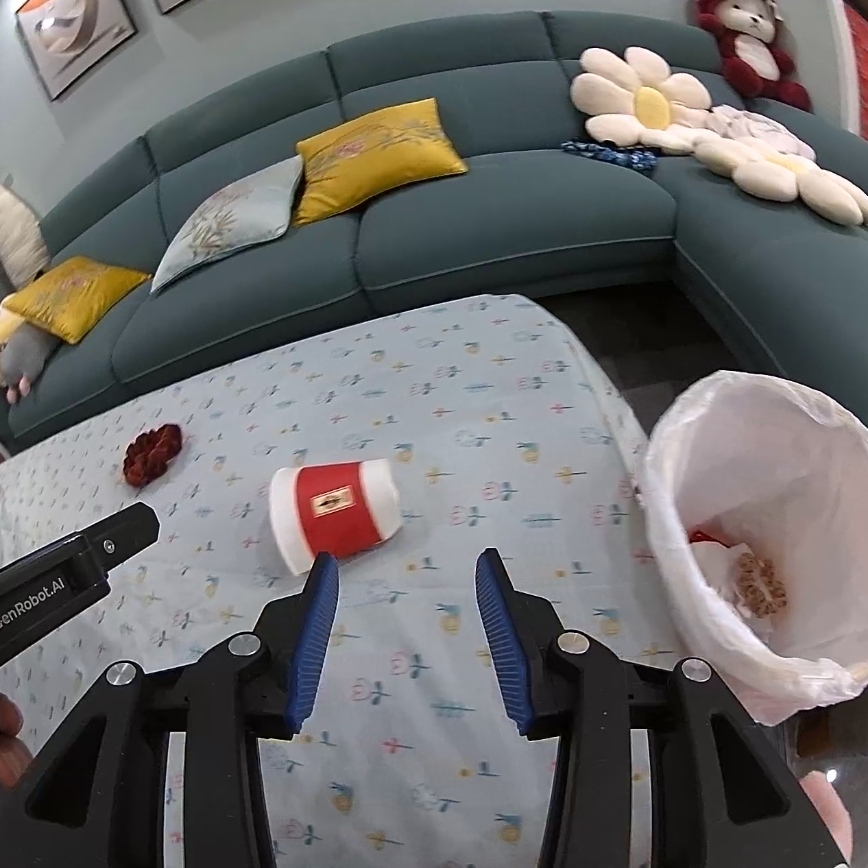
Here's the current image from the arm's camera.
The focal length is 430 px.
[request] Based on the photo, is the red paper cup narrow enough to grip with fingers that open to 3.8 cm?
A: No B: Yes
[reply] A
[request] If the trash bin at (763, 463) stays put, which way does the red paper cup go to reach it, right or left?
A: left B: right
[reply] B
